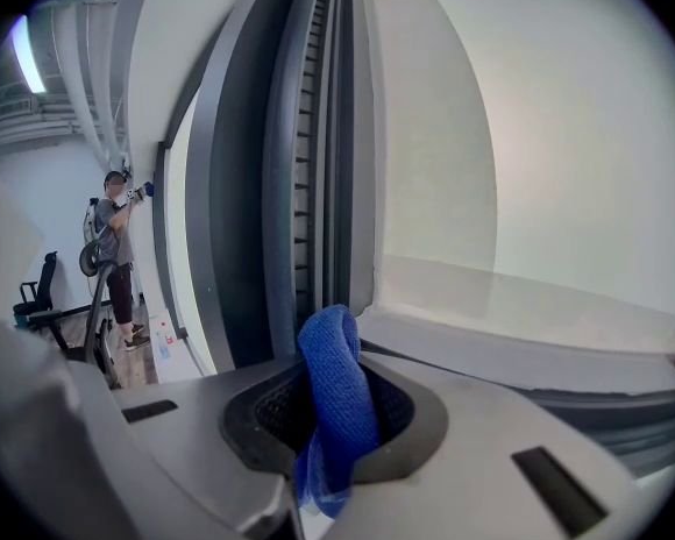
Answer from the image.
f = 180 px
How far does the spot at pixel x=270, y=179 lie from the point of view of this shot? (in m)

about 0.085 m

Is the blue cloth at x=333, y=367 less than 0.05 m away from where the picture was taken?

no

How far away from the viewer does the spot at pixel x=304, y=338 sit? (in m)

about 0.088 m

